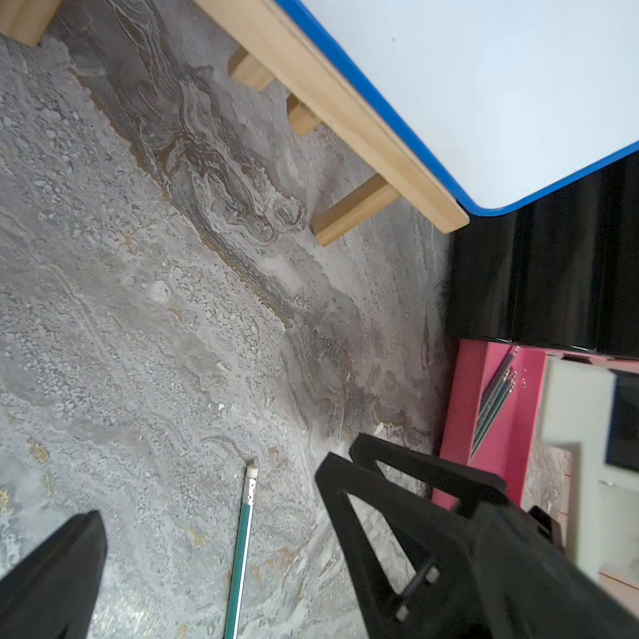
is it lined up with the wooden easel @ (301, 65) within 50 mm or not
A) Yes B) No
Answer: B
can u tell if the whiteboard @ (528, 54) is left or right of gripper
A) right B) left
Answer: A
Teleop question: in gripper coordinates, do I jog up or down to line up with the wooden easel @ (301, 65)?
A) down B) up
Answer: B
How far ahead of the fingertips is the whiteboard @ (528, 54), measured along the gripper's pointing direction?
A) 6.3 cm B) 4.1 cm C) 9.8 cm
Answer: C
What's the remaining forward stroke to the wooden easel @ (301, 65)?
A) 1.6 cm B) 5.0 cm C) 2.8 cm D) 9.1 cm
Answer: D
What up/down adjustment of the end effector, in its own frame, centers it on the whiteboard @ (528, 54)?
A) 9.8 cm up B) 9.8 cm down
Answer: A
